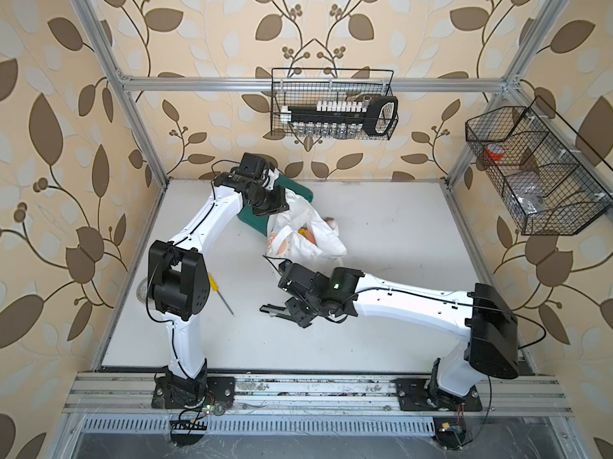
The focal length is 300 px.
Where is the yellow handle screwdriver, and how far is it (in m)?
(212, 281), 0.940 m
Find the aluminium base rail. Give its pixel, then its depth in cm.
(86, 395), 75.7 cm
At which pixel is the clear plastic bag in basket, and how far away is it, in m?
(527, 187), 0.739 m
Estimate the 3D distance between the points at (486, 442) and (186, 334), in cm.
72.1
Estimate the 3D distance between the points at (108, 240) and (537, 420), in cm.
126.4
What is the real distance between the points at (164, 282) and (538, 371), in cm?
100.8
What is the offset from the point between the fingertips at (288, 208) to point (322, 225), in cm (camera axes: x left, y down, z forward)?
-10.0, 5.1, 0.5
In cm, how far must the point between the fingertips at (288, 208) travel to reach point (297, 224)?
13.5
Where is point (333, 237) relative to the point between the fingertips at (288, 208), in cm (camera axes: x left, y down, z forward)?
-13.8, 8.9, 2.4
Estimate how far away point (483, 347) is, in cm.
41.8
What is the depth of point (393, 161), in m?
1.190
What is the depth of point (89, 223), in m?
0.822
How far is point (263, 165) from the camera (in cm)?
75.1
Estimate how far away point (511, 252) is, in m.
0.949
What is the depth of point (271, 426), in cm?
71.3
